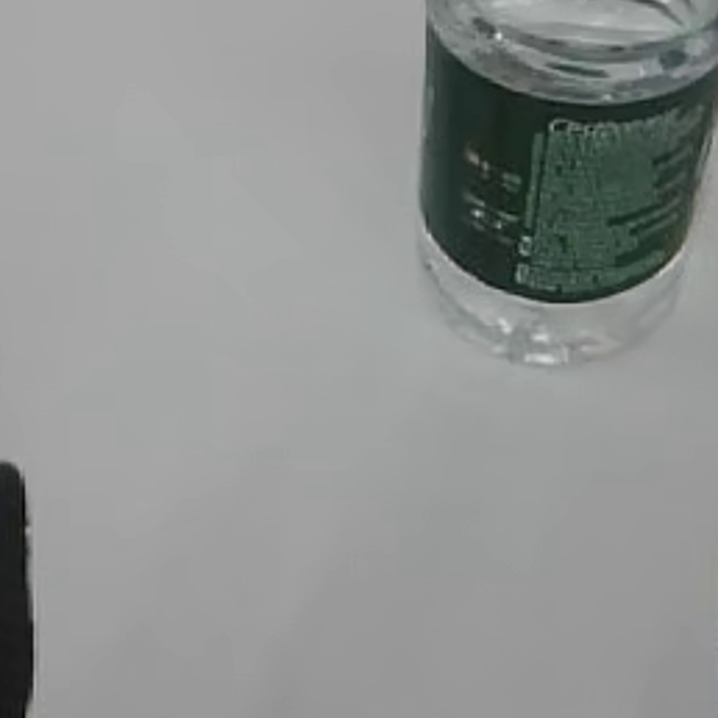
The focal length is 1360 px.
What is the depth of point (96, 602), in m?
0.259
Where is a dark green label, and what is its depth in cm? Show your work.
Location: (563, 201)
Endpoints: (423, 160), (698, 186)
Size in pixels = √((698 − 423)² + (186 − 160)²) = 276 px
Actual size ≈ 5.4 cm
Distance from the camera = focal length × actual size / size in pixels = 1360 × 5.4 / 276 = 26.6 cm
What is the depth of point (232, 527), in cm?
27.0
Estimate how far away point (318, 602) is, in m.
0.259
